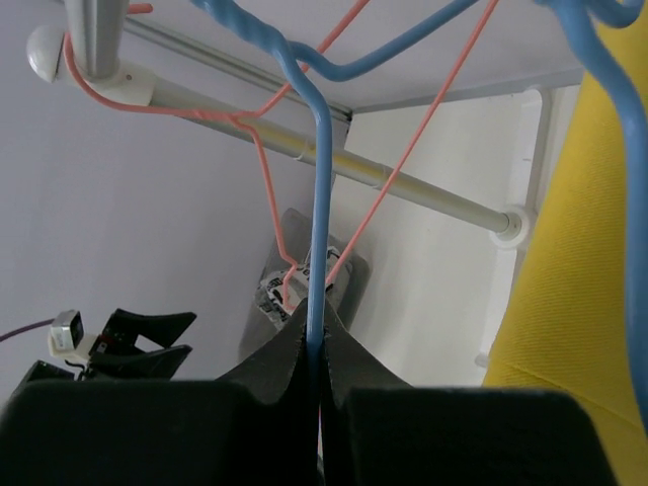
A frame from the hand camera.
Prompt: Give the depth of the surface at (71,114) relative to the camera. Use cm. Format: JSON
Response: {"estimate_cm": 73.8}

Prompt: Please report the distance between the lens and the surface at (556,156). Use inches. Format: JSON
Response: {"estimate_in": 18.9}

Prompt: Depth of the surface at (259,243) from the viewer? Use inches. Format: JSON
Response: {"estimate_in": 38.0}

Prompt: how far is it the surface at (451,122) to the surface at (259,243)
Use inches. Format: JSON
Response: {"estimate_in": 20.6}

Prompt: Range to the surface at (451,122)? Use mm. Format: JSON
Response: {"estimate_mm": 650}

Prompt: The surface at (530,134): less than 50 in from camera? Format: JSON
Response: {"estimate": true}

